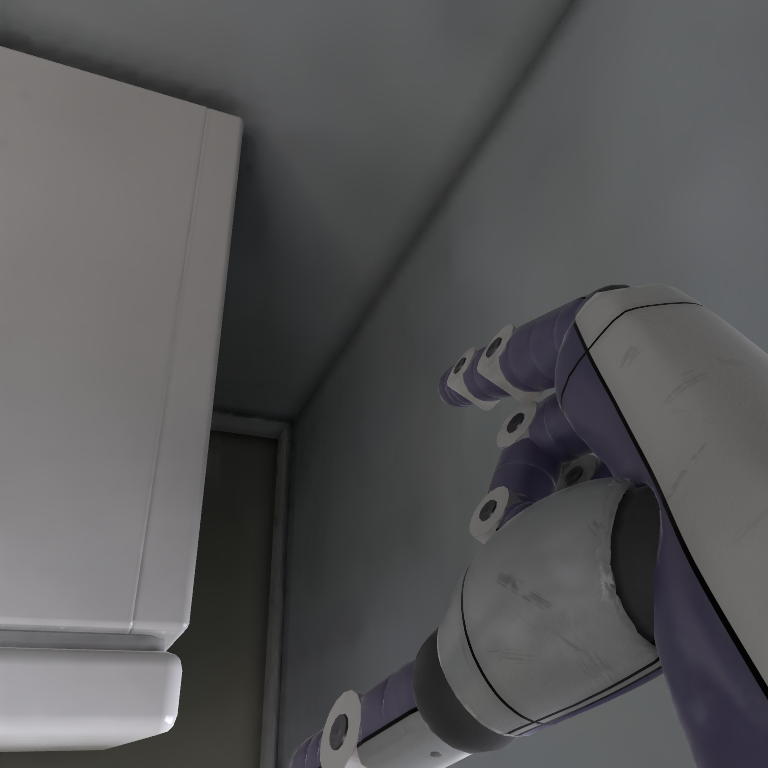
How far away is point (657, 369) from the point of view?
106 mm

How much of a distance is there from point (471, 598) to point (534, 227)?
58.6cm

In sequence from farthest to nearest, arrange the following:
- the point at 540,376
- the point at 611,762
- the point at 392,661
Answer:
1. the point at 392,661
2. the point at 611,762
3. the point at 540,376

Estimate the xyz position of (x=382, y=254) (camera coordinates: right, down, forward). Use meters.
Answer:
(-0.002, -0.184, 0.973)

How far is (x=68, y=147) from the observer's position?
619 millimetres

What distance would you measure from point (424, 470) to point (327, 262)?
0.360 meters

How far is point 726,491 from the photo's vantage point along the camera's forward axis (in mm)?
82

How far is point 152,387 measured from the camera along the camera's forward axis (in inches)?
21.51

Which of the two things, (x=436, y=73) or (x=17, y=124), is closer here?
(x=17, y=124)

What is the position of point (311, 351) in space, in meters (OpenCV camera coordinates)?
(-0.127, -0.057, 1.203)

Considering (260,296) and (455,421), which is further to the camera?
(260,296)

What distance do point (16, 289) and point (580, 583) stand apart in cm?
55.7

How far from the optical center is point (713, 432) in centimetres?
9.0

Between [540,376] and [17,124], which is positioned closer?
[540,376]

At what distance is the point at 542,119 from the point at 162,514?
0.504 meters

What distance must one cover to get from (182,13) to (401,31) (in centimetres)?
21.0

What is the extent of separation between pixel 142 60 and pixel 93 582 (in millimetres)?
519

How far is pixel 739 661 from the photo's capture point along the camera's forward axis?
71 millimetres

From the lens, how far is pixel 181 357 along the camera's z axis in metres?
0.568

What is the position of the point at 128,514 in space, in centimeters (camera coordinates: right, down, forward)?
(-18.5, 9.5, 49.6)

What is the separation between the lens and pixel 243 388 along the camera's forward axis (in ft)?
4.325

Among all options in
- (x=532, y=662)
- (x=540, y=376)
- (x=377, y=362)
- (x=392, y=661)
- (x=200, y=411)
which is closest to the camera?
(x=532, y=662)

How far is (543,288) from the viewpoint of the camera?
617 millimetres
